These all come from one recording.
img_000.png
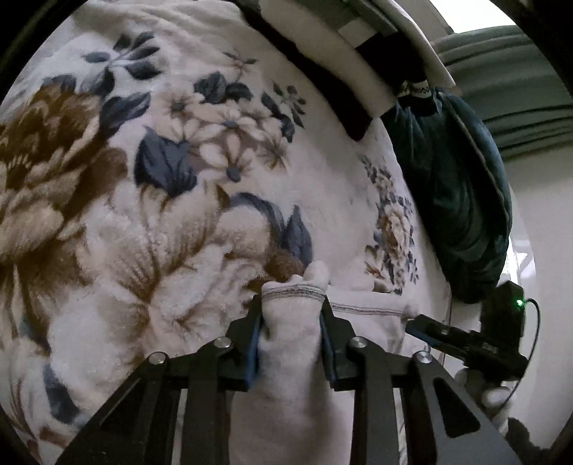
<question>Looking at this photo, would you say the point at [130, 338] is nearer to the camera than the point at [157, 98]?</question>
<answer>Yep.</answer>
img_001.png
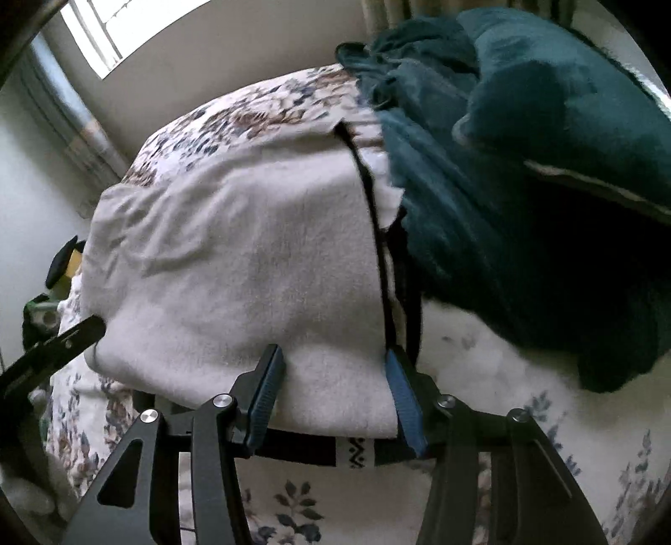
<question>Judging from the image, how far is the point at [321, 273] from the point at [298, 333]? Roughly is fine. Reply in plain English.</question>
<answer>My estimate is 0.03 m.</answer>
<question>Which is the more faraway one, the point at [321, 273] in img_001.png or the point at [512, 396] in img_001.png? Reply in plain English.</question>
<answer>Looks like the point at [512, 396] in img_001.png.</answer>
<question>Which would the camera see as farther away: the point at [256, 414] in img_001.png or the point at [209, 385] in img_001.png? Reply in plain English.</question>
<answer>I'd go with the point at [209, 385] in img_001.png.</answer>
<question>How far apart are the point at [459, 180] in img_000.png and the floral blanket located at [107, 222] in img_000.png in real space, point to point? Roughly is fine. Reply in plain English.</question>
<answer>Roughly 0.53 m in a straight line.</answer>
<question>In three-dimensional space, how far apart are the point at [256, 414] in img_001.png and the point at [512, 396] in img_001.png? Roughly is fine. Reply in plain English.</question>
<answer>About 0.29 m.</answer>
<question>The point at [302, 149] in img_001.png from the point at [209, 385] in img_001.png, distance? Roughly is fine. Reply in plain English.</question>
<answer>My estimate is 0.16 m.</answer>
